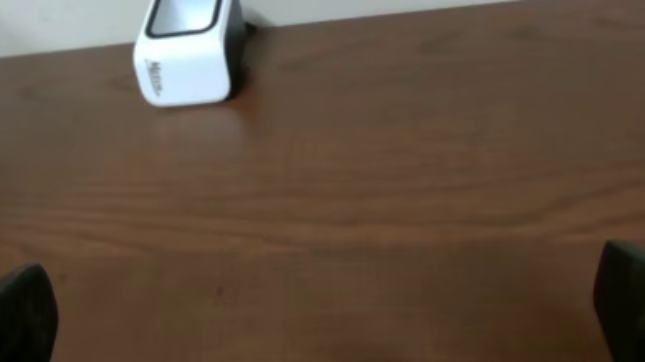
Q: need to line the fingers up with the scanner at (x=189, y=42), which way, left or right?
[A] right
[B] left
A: [B] left
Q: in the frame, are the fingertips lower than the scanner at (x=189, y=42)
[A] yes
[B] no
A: [A] yes
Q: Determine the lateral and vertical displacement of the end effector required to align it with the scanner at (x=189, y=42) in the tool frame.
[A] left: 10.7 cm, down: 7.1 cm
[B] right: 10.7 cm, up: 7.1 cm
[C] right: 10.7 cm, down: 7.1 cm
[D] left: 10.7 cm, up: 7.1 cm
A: [A] left: 10.7 cm, down: 7.1 cm
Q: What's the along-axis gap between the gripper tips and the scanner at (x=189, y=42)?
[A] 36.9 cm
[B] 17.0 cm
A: [A] 36.9 cm
